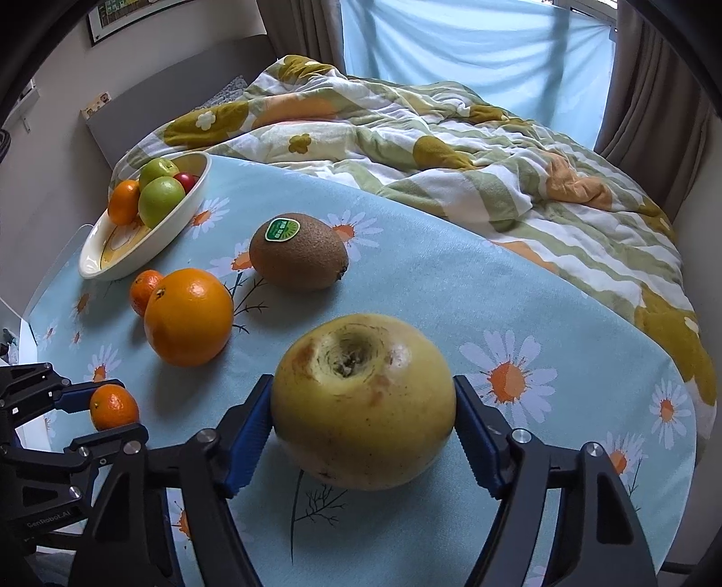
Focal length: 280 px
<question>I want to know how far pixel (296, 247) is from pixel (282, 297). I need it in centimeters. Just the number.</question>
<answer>3.9</answer>
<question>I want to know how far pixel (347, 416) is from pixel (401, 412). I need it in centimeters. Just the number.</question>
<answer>1.6</answer>
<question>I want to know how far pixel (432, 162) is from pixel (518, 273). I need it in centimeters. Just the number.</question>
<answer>45.4</answer>
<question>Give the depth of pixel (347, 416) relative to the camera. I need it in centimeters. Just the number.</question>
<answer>7.6</answer>
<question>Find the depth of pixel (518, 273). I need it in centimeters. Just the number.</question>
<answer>16.7</answer>
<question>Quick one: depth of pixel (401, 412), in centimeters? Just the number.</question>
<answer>7.7</answer>
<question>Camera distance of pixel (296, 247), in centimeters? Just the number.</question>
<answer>14.9</answer>
